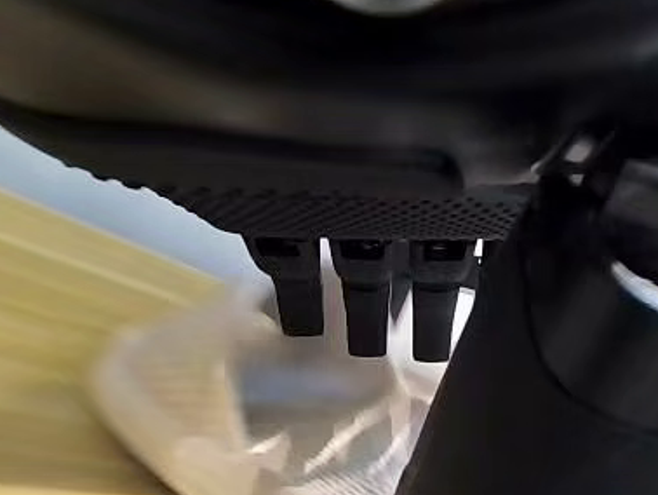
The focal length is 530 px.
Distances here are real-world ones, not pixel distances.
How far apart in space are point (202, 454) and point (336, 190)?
0.440 feet

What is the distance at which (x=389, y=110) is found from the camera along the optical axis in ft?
0.172

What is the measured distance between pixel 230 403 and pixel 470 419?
132 millimetres

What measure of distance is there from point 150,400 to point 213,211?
13.6cm

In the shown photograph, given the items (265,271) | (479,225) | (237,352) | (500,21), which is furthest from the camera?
(237,352)

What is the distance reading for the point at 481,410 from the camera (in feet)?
0.197

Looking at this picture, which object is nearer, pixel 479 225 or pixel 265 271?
pixel 479 225

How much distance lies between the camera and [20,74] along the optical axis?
5.8 centimetres

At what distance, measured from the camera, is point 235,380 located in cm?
18.4

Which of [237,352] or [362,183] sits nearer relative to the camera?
[362,183]

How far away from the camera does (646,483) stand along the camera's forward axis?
50mm

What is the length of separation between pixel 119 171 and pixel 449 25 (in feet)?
0.131

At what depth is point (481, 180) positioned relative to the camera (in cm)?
5.8

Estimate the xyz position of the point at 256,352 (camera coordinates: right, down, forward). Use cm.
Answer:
(-2.5, 3.7, 18.9)

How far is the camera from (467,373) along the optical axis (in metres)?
0.063

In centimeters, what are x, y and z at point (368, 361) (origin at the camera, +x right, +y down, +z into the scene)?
(1.4, 4.0, 18.4)

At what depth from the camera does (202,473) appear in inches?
6.59
